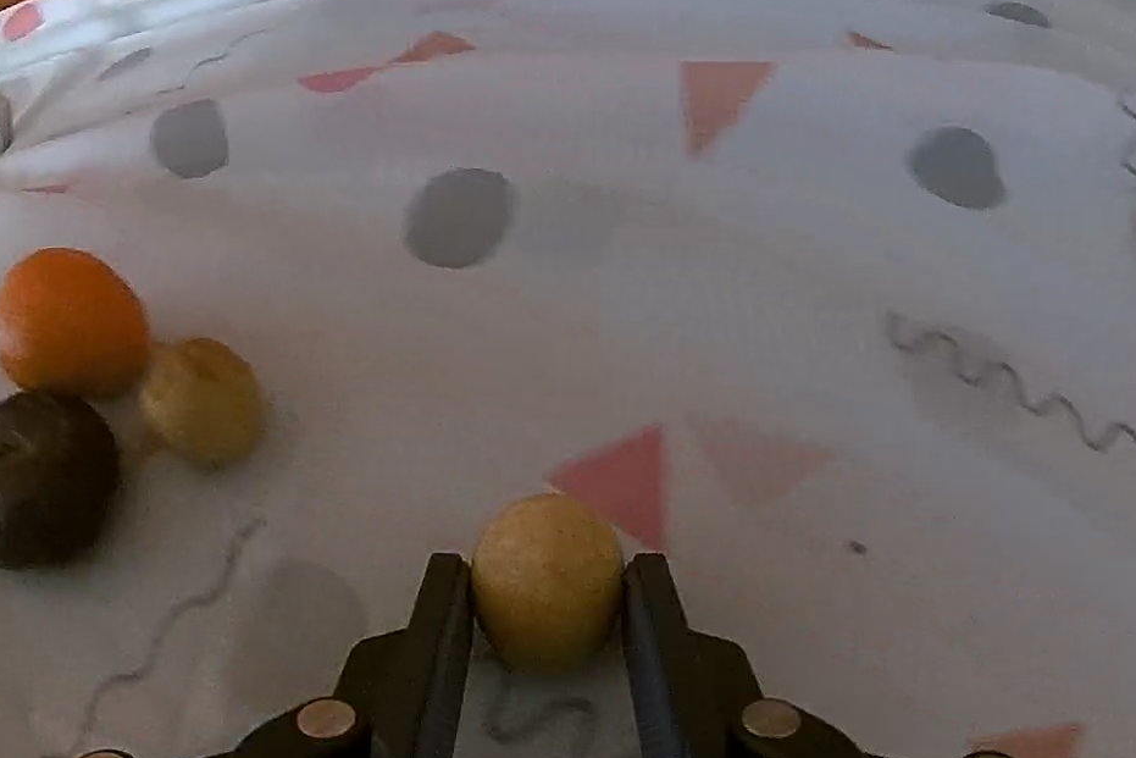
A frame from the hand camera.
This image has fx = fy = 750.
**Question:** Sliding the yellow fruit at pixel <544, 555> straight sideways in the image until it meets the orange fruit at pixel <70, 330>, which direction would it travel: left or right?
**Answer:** Left

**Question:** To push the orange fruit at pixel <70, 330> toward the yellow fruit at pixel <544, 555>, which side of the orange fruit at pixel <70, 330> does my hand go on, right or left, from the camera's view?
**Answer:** Left

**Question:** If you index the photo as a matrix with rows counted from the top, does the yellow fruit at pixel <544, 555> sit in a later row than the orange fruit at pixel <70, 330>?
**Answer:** Yes

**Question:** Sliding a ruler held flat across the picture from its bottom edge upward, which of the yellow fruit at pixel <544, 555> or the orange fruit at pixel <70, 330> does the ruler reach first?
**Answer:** The yellow fruit

